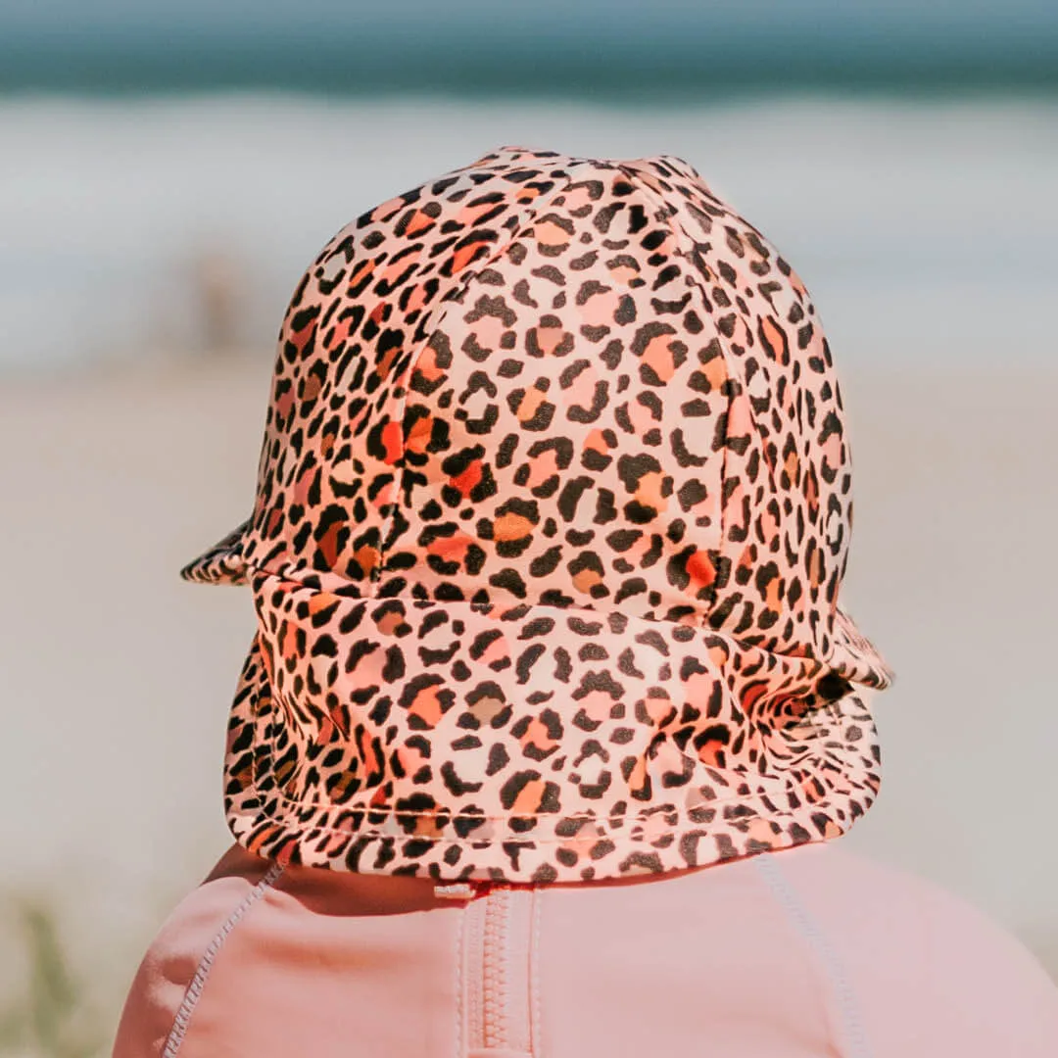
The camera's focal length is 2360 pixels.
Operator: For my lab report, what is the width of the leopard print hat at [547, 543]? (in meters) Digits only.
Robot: 0.179
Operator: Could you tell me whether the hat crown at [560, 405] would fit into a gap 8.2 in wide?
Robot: Yes.
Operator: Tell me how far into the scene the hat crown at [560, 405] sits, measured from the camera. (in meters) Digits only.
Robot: 0.648
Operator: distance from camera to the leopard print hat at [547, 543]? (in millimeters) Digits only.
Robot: 649
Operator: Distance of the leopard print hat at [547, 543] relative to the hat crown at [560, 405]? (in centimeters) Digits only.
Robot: 3.8
